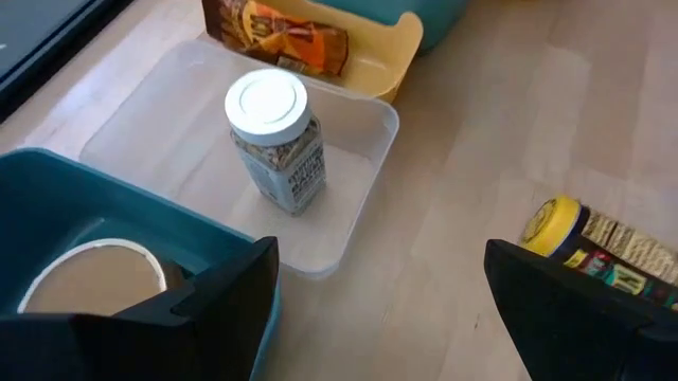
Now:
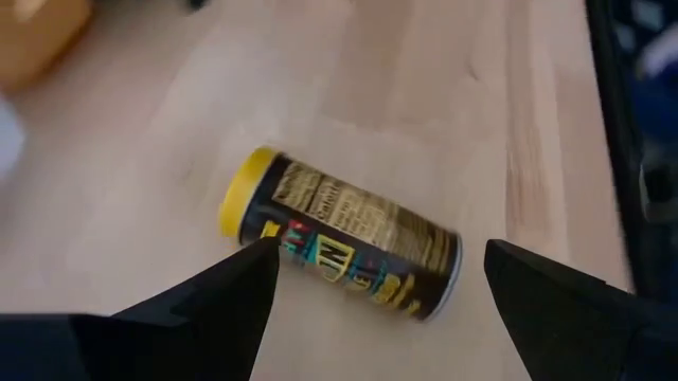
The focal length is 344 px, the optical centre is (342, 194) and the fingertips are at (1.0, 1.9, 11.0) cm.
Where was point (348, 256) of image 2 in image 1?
[641, 284]
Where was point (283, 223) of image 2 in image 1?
[590, 253]
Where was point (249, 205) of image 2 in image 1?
[566, 238]
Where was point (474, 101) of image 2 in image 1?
out of view
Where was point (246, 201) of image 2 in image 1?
[563, 235]
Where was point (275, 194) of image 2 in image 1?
[583, 231]
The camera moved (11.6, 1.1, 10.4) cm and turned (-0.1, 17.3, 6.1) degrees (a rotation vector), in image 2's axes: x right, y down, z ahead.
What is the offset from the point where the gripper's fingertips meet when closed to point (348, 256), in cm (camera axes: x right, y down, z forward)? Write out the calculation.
In image 1: (641, 284)
Lens distortion: small
Corrected for the turn = (641, 284) rotated by (0.1, -17.3, -6.1) degrees = (499, 246)
Shift in x = 499 − 348 = 151 px
Pixels from centre = 499 − 342 = 157 px
Depth = (focal length × move right − pixels from centre × move ahead) / shift = (344 × 11.6 − 157 × 10.4) / 151 = (3990.4 − 1632.8) / 151 = 2357.6 / 151 = 15.6 cm
Right of the camera = (x − centre x) × depth / focal length = (348 − 342) × 15.6 / 344 = 0.3 cm
Down from the camera = (y − centre y) × depth / focal length = (256 − 194) × 15.6 / 344 = 2.8 cm
Offset = (right, down, depth) − fingertips = (0.3, 2.8, 15.6) − (1.0, 1.9, 11.0) = (-0.7, 0.9, 4.6) cm
Would closing now pinch that exact spot? no
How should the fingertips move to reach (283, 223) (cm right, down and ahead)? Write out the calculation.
In image 1: (590, 253)
Lens distortion: small
Corrected for the turn = (590, 253) rotated by (0.1, -17.3, -6.1) degrees = (461, 226)
Shift in x = 461 − 283 = 178 px
Pixels from centre = 461 − 342 = 119 px
Depth = (focal length × move right − pixels from centre × move ahead) / shift = (344 × 11.6 − 119 × 10.4) / 178 = (3990.4 − 1237.6) / 178 = 2752.8 / 178 = 15.5 cm
Right of the camera = (x − centre x) × depth / focal length = (283 − 342) × 15.5 / 344 = -2.7 cm
Down from the camera = (y − centre y) × depth / focal length = (223 − 194) × 15.5 / 344 = 1.3 cm
Offset = (right, down, depth) − fingertips = (-2.7, 1.3, 15.5) − (1.0, 1.9, 11.0) = (-3.7, -0.6, 4.5) cm
Would closing now pinch that exact spot? no
